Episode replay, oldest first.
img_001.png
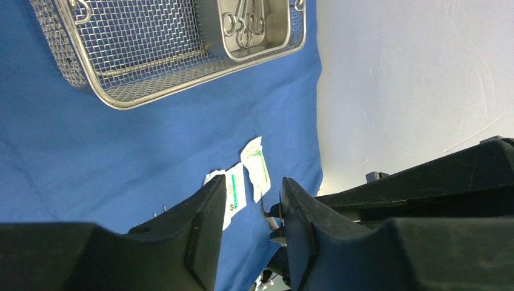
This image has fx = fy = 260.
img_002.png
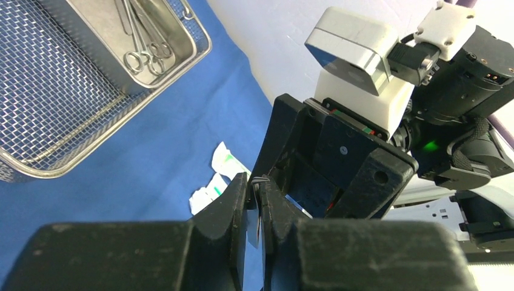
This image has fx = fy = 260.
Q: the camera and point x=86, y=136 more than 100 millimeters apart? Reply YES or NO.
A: YES
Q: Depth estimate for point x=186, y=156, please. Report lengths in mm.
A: 421
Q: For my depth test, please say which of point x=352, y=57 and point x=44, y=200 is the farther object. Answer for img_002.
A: point x=44, y=200
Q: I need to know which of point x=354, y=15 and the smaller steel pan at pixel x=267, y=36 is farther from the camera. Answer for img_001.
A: point x=354, y=15
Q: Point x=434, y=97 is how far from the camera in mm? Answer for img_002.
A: 183
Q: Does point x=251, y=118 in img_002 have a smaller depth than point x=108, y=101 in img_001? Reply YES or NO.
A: NO
